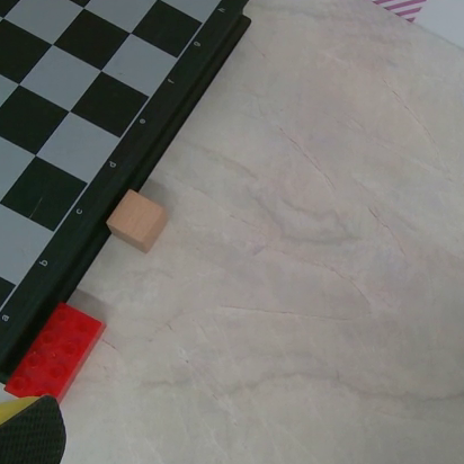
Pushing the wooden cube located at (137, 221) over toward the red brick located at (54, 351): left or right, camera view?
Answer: Left
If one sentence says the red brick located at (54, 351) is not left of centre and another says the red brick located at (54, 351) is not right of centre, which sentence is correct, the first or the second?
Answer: The second
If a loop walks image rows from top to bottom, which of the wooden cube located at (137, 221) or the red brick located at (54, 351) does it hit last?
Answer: The red brick
